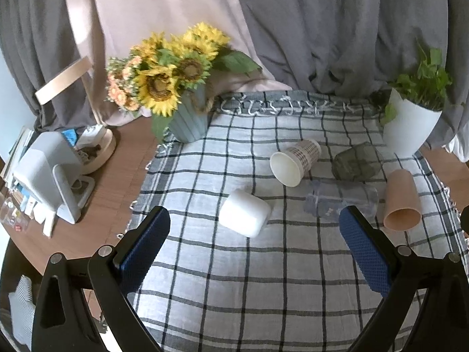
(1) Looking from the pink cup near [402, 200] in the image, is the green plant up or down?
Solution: up
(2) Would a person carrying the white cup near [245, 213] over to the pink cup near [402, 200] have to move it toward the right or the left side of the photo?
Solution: right
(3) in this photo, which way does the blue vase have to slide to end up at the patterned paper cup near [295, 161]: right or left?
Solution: right
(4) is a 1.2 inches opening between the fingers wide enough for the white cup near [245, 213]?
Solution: no
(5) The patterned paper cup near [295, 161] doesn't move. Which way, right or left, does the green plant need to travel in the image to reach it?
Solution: left
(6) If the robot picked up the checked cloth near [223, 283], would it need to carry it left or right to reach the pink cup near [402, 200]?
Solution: right
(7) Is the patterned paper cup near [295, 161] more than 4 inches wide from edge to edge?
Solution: no
